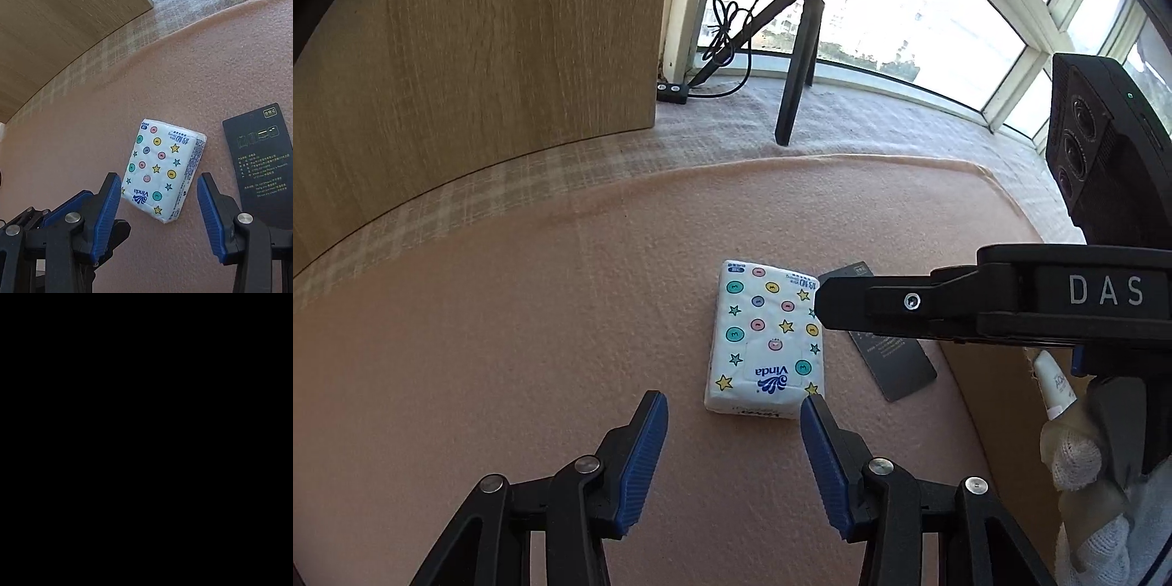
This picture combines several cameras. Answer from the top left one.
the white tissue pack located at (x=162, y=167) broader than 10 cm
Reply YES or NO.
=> NO
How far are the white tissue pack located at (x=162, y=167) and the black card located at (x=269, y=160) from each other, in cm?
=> 8.3 cm
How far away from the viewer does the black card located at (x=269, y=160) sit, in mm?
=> 141 mm
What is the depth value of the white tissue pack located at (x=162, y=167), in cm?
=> 15.8 cm
